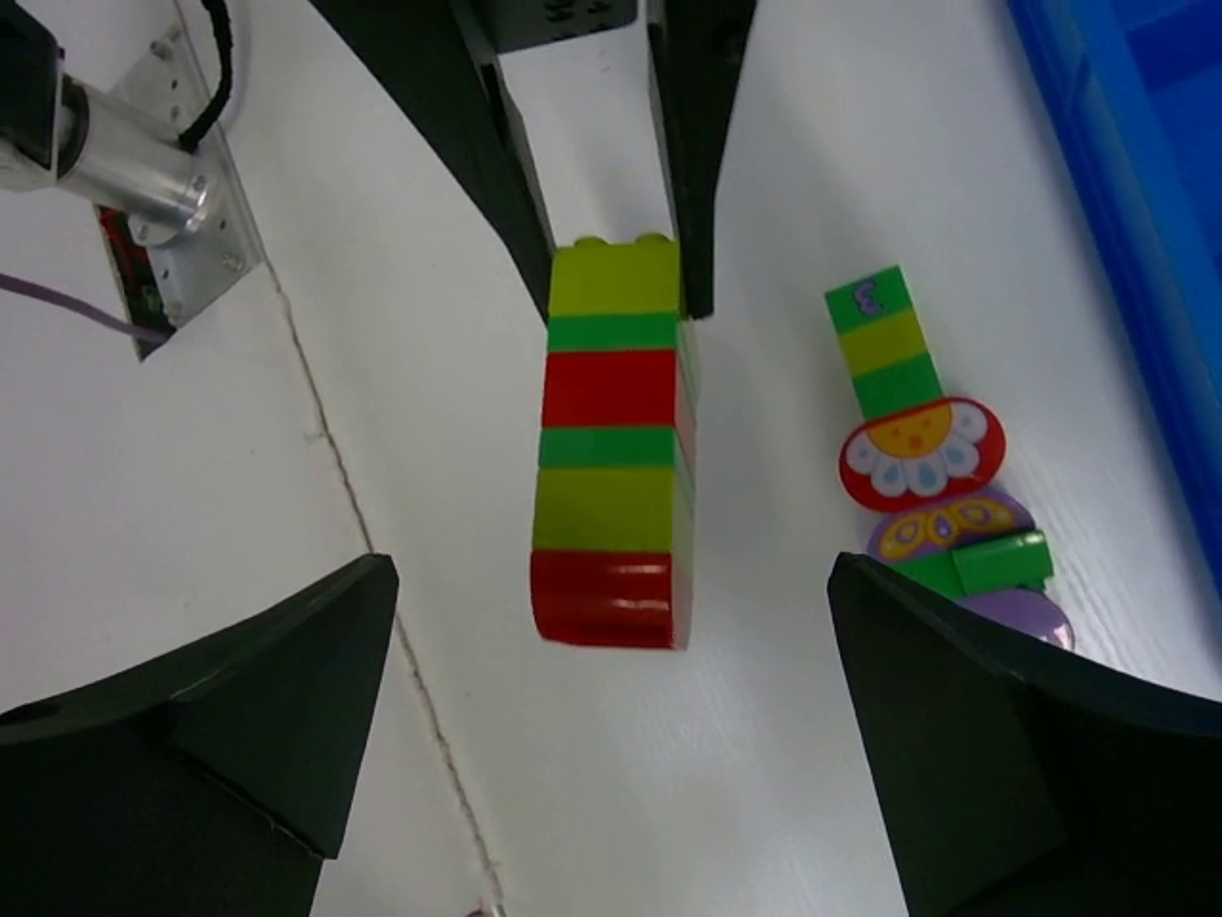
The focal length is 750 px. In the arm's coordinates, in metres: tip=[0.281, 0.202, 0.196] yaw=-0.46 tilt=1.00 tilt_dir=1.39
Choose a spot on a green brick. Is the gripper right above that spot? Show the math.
Green brick: pixel (898, 386)
Going straight down, the gripper lands at: (638, 573)
Error right in the picture ≈ 0.048 m
Error up in the picture ≈ 0.067 m
Picture right, in the arm's axes = (cos(yaw), sin(yaw)) = (cos(-0.46), sin(-0.46)) = (0.896, -0.444)
Picture up, in the arm's axes = (-sin(yaw), cos(yaw)) = (0.444, 0.896)
Move = error right * picture right + error up * picture up = 0.048 * (0.896, -0.444) + 0.067 * (0.444, 0.896) = (0.073, 0.039) m
New position = tip + move = (0.281, 0.202) + (0.073, 0.039) = (0.354, 0.241) m
Length of the move = sqrt(0.073^2 + 0.039^2) = 0.083 m
Lined up (within 0.02 m)? 0.083 >= 0.02, so no
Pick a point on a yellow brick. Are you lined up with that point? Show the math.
Yellow brick: pixel (875, 344)
Going straight down, the gripper lands at: (638, 573)
Error right in the picture ≈ 0.040 m
Error up in the picture ≈ 0.086 m
Picture right, in the arm's axes = (cos(yaw), sin(yaw)) = (cos(-0.46), sin(-0.46)) = (0.896, -0.444)
Picture up, in the arm's axes = (-sin(yaw), cos(yaw)) = (0.444, 0.896)
Move = error right * picture right + error up * picture up = 0.040 * (0.896, -0.444) + 0.086 * (0.444, 0.896) = (0.074, 0.059) m
New position = tip + move = (0.281, 0.202) + (0.074, 0.059) = (0.355, 0.261) m
Length of the move = sqrt(0.074^2 + 0.059^2) = 0.095 m
Lined up (within 0.02 m)? 0.095 >= 0.02, so no
